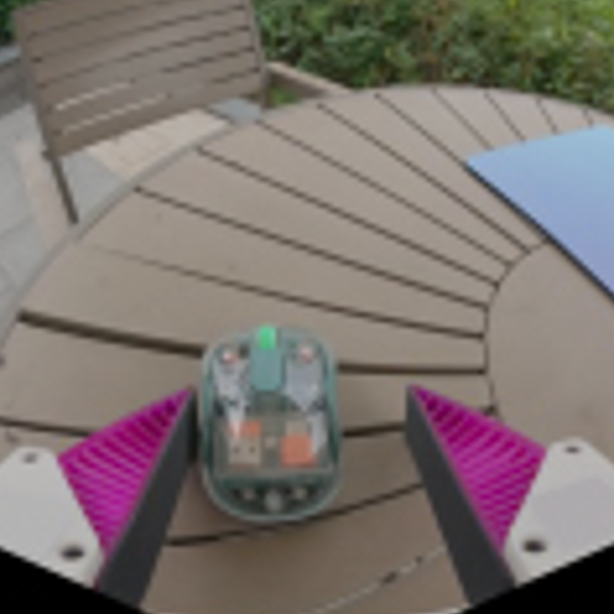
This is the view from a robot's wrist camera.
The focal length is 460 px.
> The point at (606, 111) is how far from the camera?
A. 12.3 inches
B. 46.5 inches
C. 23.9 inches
B. 46.5 inches
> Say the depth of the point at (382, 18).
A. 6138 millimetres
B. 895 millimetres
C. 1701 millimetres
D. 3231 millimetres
C. 1701 millimetres
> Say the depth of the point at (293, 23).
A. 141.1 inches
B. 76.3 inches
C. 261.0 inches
B. 76.3 inches
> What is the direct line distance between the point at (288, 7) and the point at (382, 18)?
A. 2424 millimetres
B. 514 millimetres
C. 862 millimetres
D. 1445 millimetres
B. 514 millimetres
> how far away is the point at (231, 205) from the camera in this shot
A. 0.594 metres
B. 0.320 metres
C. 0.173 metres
B. 0.320 metres
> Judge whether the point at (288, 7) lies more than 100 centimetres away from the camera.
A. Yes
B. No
A. Yes
